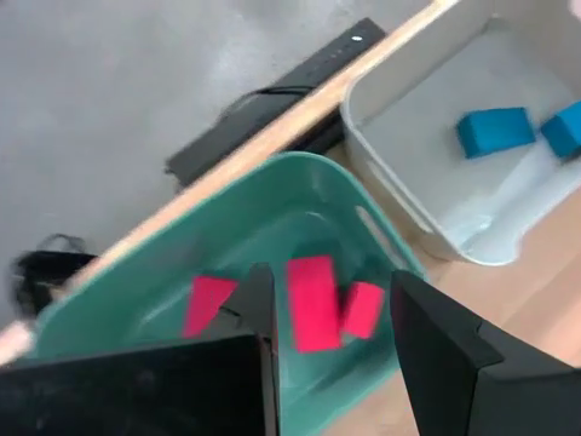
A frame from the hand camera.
camera to point (439, 268) distance pls

28.3 cm.

camera to point (16, 346) distance pls

28.2 cm.

camera to point (403, 258) distance pls

22.1 cm.

camera to point (345, 380) distance pls

25.7 cm.

camera to point (424, 82) distance pls

30.4 cm.

camera to point (299, 250) distance pls

29.2 cm.

So how far away from us is point (493, 173) in this picture?

29.0 cm.

What is the distance between point (16, 346) and point (299, 250), measured point to point?

20.3 cm.

